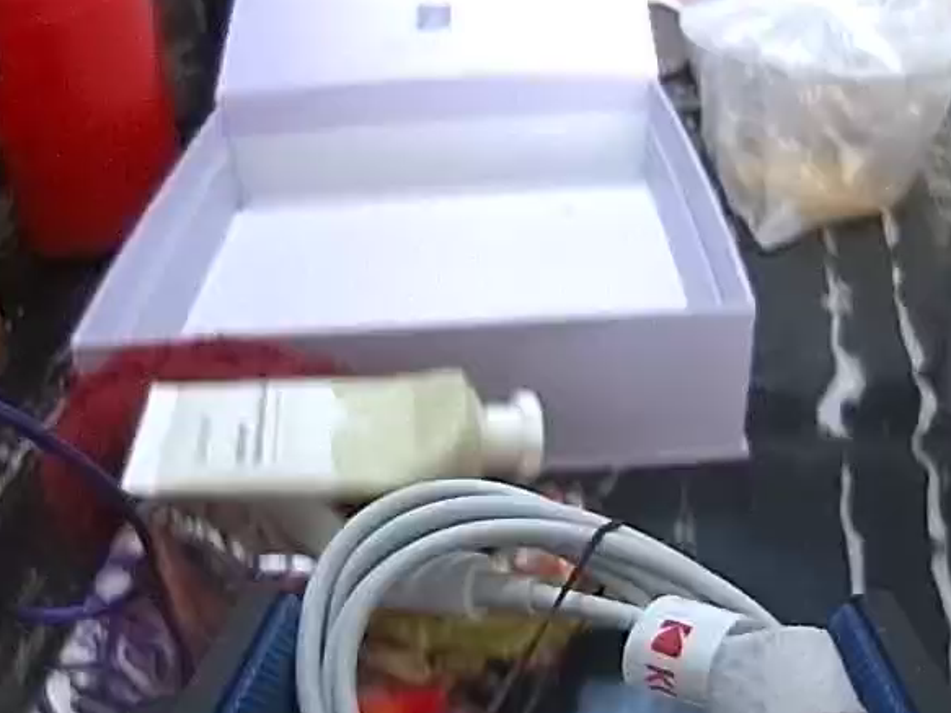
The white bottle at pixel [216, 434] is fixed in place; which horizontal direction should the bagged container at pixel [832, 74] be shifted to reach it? Left.
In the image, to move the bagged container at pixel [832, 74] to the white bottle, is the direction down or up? Down.
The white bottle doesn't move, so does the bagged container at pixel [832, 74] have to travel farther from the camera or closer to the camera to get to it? Closer.
